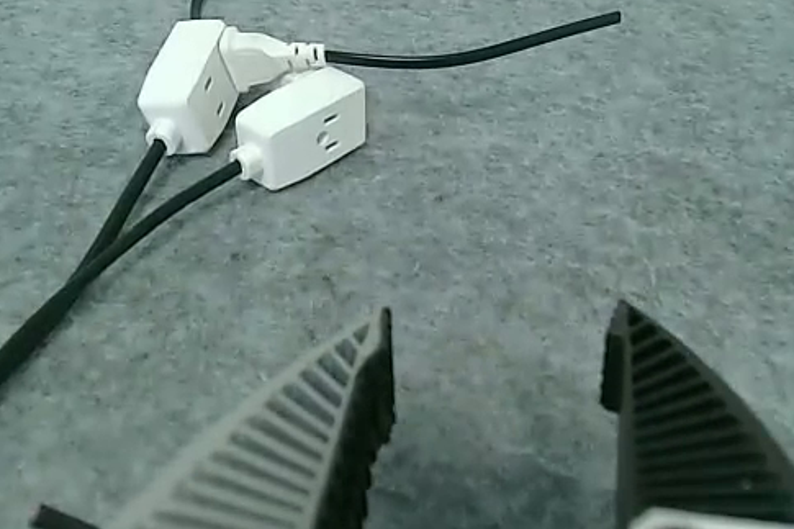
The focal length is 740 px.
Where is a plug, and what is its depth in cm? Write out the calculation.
Location: (303, 126)
Edge pixels: (239, 161), (364, 91)
Size in pixels = √((364 − 239)² + (161 − 91)²) = 143 px
Actual size ≈ 5.7 cm
Distance = focal length × actual size / size in pixels = 740 × 5.7 / 143 = 29.5 cm
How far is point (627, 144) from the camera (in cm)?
34.2
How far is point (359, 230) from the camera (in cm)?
27.2
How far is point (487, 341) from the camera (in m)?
0.245
